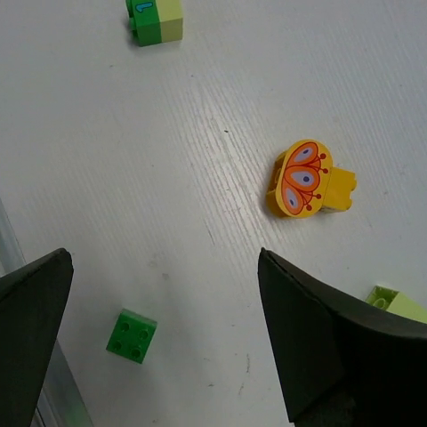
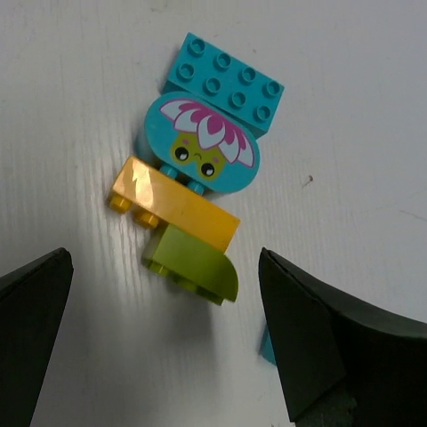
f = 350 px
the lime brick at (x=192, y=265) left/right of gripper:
right
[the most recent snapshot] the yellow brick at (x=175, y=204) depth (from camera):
16.8 centimeters
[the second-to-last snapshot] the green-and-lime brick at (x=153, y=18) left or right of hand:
left
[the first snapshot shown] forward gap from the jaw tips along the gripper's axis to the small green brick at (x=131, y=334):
2.2 centimeters
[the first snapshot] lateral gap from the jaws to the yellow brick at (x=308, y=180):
right 10.6 centimeters
